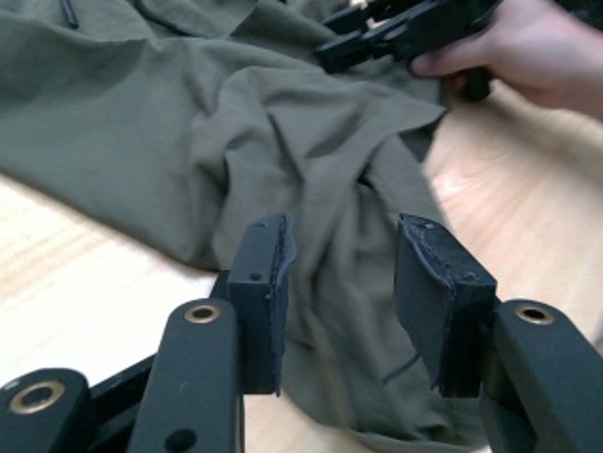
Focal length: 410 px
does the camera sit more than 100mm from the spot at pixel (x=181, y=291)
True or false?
True
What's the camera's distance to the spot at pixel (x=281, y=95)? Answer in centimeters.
Close to 25.9cm.
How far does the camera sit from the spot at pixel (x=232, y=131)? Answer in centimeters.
23.1cm from the camera.
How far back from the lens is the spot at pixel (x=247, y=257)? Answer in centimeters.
The depth is 8.1cm.
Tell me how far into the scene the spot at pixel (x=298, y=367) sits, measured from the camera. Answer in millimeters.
Roughly 194mm from the viewpoint.
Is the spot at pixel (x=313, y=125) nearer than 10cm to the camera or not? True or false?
False
